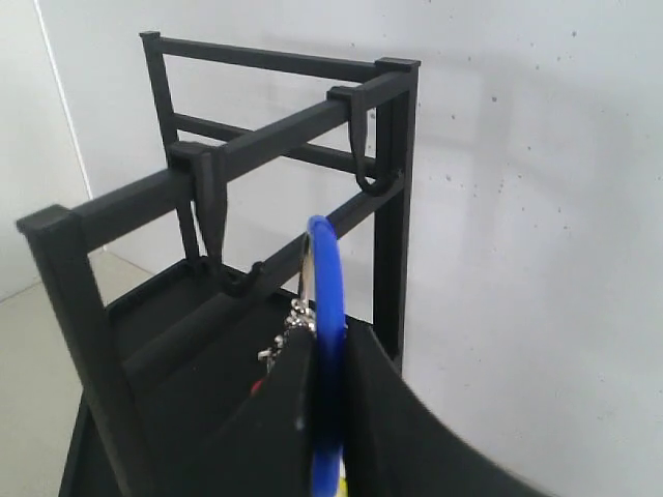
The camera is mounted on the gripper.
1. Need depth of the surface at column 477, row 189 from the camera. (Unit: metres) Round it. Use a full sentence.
The surface at column 477, row 189 appears at a camera distance of 0.39 metres.
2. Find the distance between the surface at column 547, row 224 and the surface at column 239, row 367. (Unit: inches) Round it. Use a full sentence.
The actual distance between the surface at column 547, row 224 and the surface at column 239, row 367 is close to 10 inches.
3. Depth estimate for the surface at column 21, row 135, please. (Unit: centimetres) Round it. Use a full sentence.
In this image, the depth of the surface at column 21, row 135 is roughly 72 centimetres.
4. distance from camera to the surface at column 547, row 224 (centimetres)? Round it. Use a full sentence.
From where the picture was taken, the surface at column 547, row 224 is about 37 centimetres away.
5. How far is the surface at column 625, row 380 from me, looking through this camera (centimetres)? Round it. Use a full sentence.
The range from the camera to the surface at column 625, row 380 is 38 centimetres.
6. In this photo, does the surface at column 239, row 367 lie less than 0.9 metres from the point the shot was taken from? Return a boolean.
true
